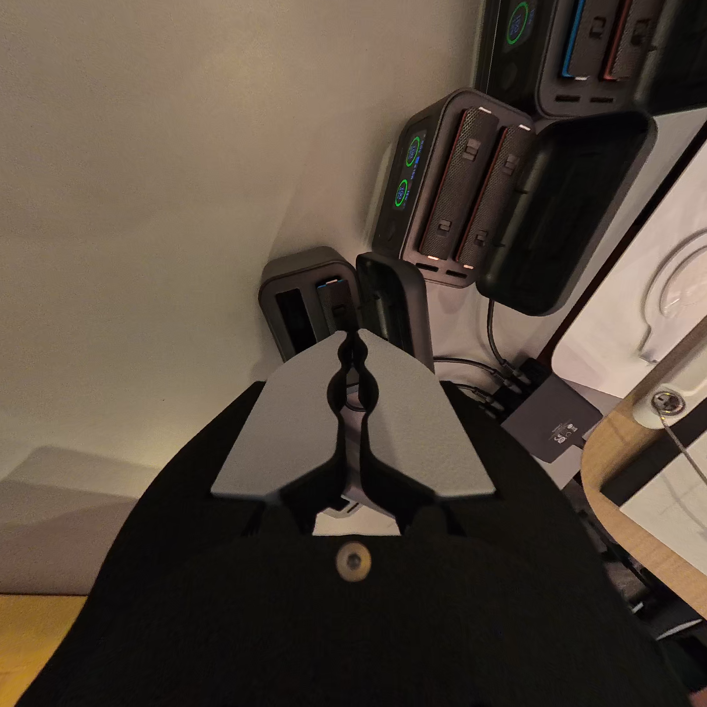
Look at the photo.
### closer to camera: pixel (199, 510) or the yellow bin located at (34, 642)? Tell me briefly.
I'd say pixel (199, 510).

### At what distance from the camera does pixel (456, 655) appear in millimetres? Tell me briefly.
Depth: 40 mm.

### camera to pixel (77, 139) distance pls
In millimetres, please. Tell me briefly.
Depth: 133 mm.

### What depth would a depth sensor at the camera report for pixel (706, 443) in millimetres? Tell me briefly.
Around 144 mm.

